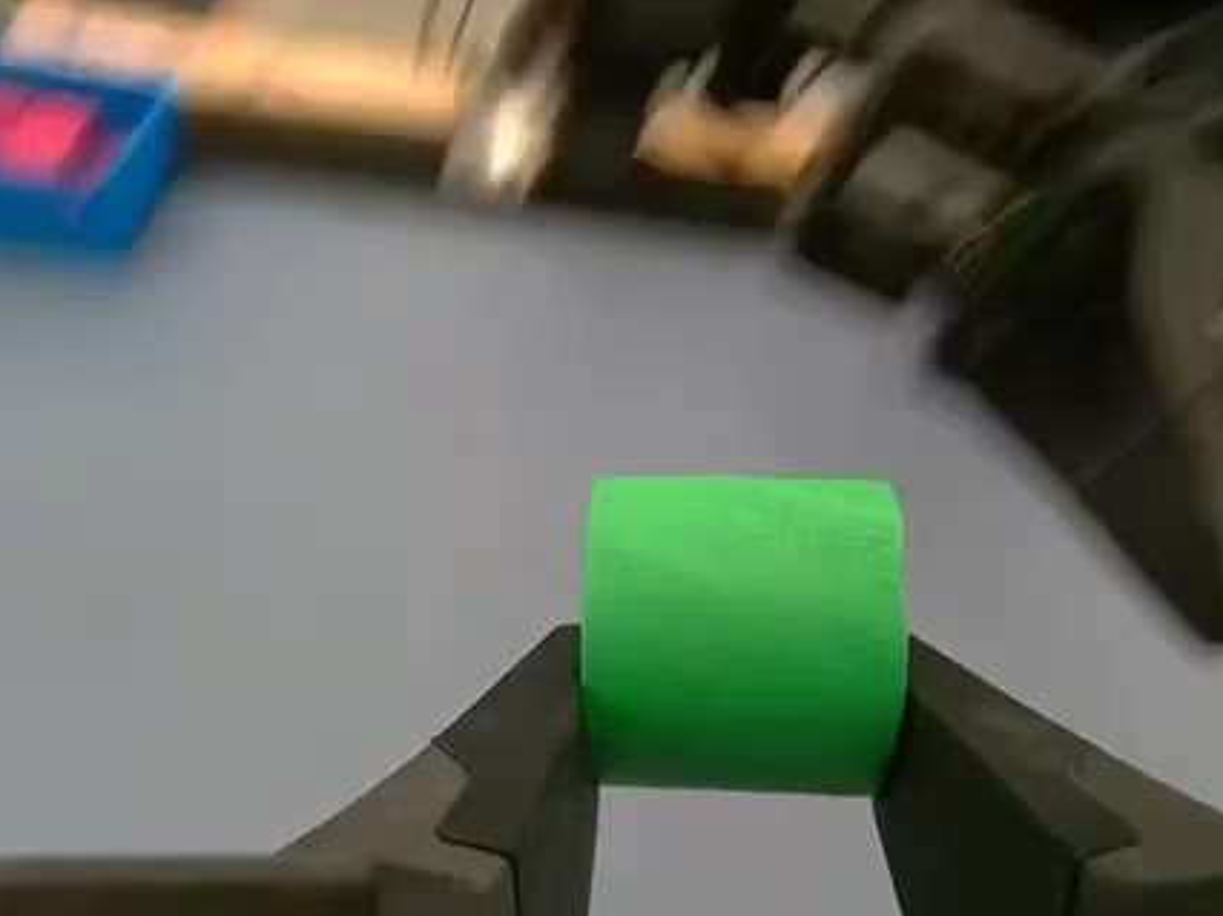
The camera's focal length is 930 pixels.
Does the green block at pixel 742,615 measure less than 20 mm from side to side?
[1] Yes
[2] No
[2]
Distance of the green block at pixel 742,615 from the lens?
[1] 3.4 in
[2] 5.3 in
[1]
